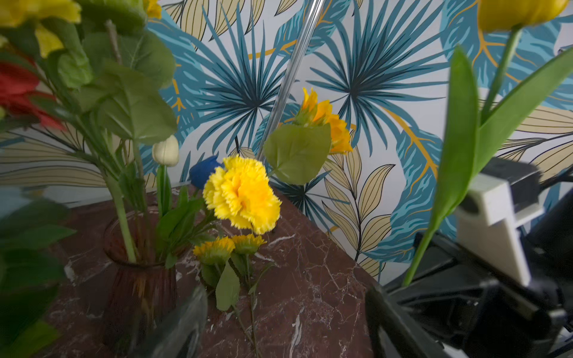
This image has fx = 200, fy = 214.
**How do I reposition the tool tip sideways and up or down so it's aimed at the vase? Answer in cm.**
20 centimeters left and 17 centimeters down

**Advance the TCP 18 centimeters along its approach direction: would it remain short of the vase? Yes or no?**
No

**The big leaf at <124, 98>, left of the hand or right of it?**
Left

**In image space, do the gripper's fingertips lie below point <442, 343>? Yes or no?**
No

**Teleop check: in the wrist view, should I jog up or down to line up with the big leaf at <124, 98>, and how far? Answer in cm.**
7 centimeters up

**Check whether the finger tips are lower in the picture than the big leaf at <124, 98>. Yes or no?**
Yes

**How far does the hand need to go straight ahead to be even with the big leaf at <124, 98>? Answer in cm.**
Approx. 11 centimeters

